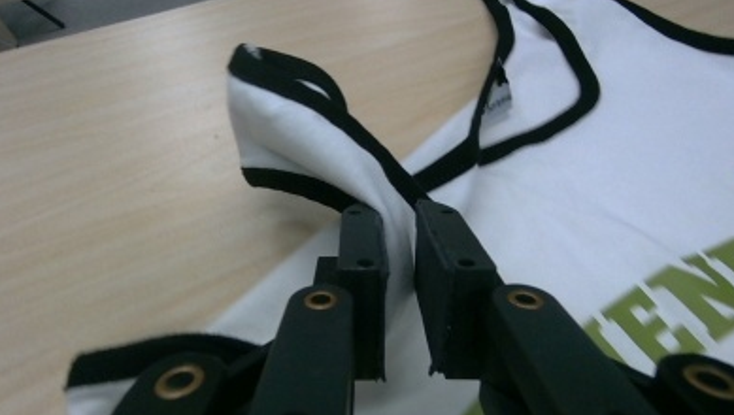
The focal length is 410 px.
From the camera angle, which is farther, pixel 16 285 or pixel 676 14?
pixel 676 14

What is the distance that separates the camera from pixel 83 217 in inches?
6.48

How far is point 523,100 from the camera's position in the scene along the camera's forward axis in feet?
0.660

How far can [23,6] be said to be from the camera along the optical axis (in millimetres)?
1737

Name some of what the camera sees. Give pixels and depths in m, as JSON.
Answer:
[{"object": "white fabric", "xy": [393, 214], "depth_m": 0.110}]

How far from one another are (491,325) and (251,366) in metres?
0.040

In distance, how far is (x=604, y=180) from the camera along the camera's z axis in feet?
0.539

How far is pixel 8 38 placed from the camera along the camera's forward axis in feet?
4.985

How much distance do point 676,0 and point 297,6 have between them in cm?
24.6

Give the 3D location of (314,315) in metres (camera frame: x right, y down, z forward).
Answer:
(-0.009, 0.018, 0.066)

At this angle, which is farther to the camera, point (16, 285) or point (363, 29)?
point (363, 29)

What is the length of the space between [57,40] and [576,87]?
31.3 cm

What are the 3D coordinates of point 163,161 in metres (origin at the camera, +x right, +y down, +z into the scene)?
(-0.093, -0.021, 0.184)

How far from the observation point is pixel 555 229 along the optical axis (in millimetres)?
149

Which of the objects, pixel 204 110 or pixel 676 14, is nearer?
pixel 204 110

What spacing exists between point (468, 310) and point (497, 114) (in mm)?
142

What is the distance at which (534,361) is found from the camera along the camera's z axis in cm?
5.6

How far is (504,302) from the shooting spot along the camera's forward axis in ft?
0.228
